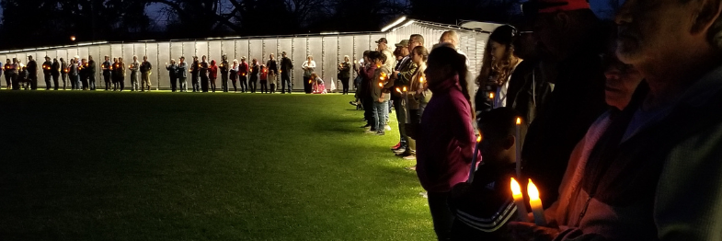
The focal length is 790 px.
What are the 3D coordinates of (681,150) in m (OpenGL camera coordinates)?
(0.65, -0.06, -1.67)

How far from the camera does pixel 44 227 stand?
750 cm

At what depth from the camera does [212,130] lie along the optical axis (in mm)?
17502

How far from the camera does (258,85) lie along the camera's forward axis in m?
41.1

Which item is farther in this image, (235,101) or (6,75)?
(6,75)

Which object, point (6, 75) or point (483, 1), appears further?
point (483, 1)

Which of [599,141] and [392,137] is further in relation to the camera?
[392,137]

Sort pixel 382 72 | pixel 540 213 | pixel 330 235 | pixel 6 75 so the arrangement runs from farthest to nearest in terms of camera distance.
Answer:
1. pixel 6 75
2. pixel 382 72
3. pixel 330 235
4. pixel 540 213

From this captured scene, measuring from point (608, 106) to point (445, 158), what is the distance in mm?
1980

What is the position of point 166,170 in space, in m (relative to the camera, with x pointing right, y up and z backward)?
(-2.84, -0.73, -11.30)

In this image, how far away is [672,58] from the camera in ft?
6.12

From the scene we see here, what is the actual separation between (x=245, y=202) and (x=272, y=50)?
30043 mm

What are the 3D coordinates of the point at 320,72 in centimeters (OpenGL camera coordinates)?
(-190, 224, -3671)

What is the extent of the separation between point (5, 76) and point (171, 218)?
1624 inches

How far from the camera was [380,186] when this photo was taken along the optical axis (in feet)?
33.3

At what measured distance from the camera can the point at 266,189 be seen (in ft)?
32.1

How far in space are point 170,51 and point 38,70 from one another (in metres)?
11.6

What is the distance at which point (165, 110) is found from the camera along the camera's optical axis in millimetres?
23750

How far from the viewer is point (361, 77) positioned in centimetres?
1759

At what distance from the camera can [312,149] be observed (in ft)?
45.8

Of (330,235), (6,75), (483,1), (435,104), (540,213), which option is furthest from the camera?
(483,1)

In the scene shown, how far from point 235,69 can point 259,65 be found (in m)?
1.21

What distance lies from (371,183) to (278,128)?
801 cm
